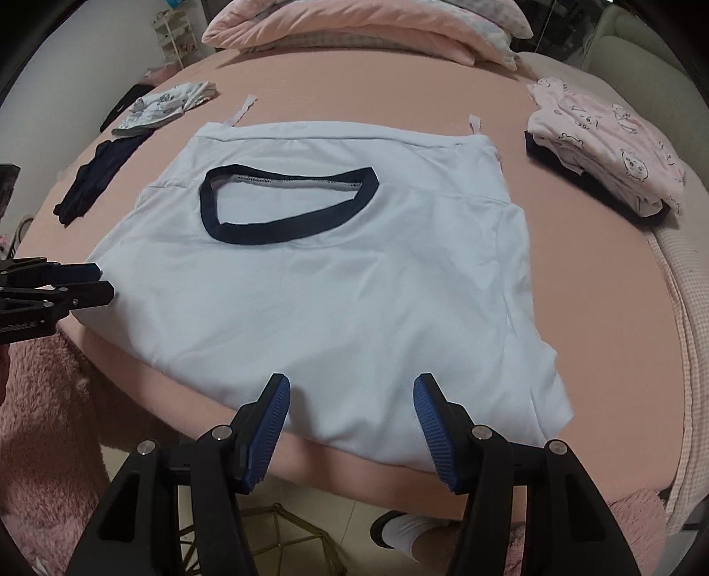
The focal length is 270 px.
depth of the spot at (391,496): 12.3 centimetres
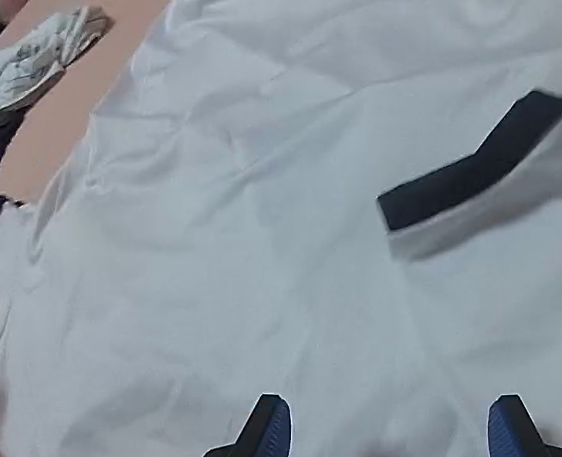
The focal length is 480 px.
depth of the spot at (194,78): 34.6 centimetres
